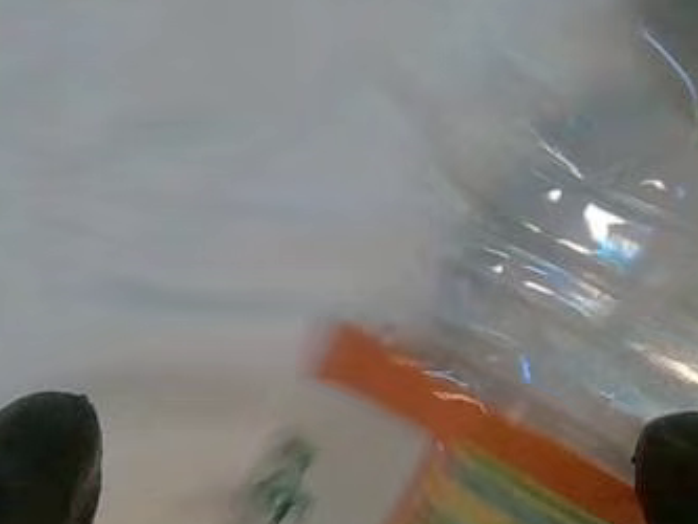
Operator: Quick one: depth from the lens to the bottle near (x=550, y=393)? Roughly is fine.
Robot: 12 centimetres.
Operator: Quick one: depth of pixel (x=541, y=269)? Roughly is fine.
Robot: 12 centimetres.
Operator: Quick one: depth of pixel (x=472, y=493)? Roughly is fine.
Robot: 11 centimetres.
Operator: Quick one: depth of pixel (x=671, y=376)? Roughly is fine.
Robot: 11 centimetres.
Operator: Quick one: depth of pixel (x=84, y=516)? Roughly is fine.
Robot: 9 centimetres.
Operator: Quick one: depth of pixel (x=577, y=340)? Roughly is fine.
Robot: 12 centimetres.
